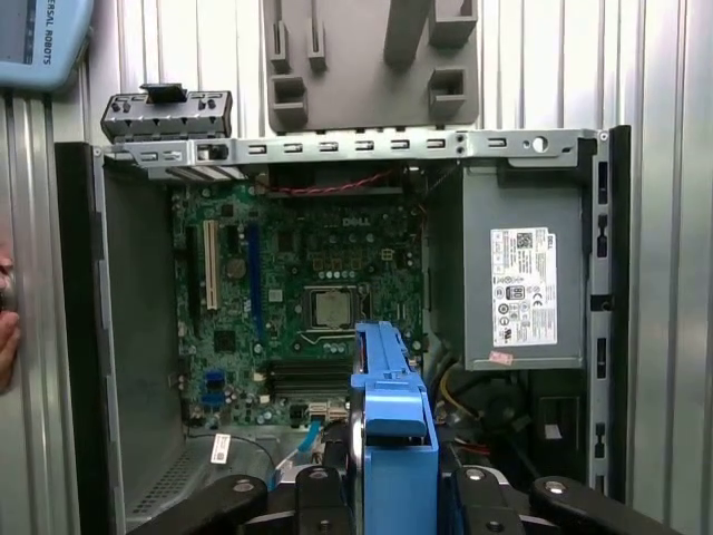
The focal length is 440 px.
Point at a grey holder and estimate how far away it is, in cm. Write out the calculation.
Pixel: (368, 64)
Edges: (266, 66), (475, 63)
Apparent size = √((475 - 266)² + (66 - 63)²) = 209 px
Physical size ≈ 20.5 cm
Distance from the camera = focal length × physical size / apparent size = 440 × 20.5 / 209 = 43.2 cm
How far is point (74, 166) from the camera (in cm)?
27.3
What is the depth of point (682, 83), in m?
0.433
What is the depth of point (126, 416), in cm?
32.1
